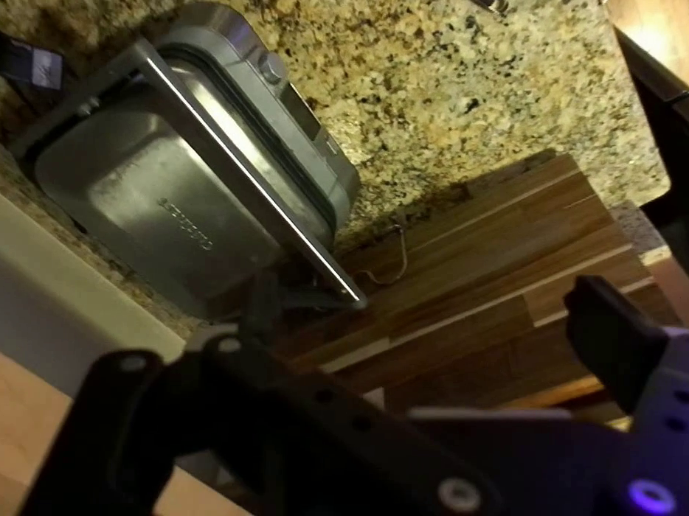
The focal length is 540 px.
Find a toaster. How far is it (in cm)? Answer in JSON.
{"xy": [187, 157], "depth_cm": 53.2}
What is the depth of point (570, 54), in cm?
60.9
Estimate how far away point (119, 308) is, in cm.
70.8
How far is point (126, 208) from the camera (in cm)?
58.1
